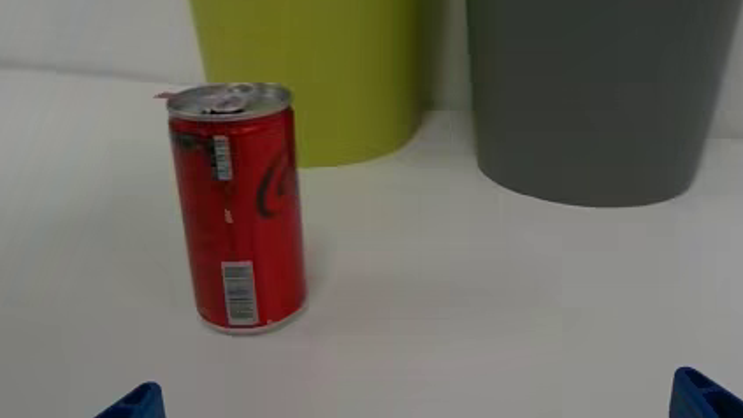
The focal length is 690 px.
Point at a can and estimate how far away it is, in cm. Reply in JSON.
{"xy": [236, 162], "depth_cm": 27.6}
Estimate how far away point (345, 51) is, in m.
0.47
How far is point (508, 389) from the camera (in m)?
0.28
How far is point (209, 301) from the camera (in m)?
0.31
